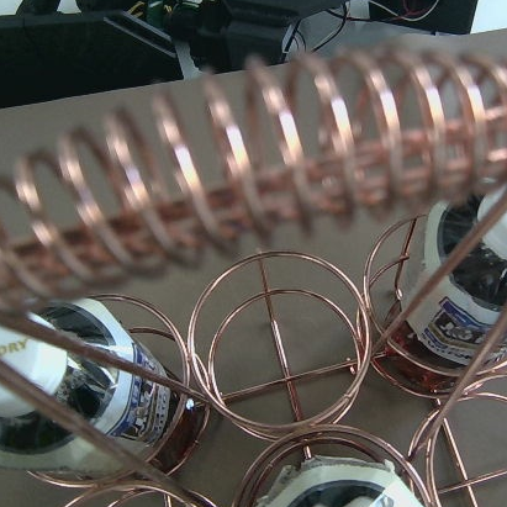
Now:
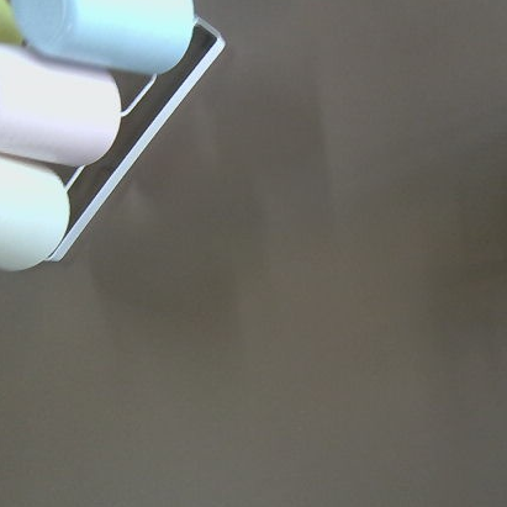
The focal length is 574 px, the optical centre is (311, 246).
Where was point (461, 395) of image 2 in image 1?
out of view
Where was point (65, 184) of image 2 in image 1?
out of view
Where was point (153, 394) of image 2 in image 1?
out of view
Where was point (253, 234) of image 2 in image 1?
out of view
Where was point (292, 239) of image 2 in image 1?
out of view
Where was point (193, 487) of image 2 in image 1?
out of view
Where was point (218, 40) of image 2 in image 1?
out of view
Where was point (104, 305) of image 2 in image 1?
out of view
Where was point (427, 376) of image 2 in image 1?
out of view
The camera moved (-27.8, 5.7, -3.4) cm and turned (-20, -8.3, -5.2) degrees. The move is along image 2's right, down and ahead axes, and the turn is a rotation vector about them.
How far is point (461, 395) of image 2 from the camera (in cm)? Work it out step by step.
Same point in image 1: out of view, so can't triangulate
Estimated depth: about 41.9 cm
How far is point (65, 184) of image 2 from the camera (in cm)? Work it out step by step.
Same point in image 1: out of view, so can't triangulate
Estimated depth: about 46.5 cm
